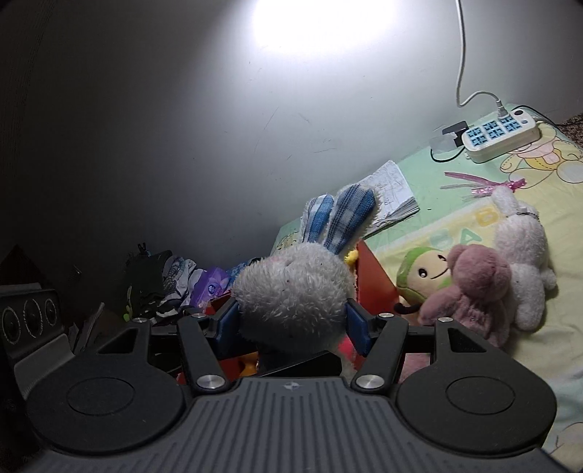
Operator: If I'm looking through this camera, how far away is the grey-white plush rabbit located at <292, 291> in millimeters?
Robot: 120
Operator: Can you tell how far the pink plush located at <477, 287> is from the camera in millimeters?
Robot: 193
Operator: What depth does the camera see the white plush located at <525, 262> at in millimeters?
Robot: 204
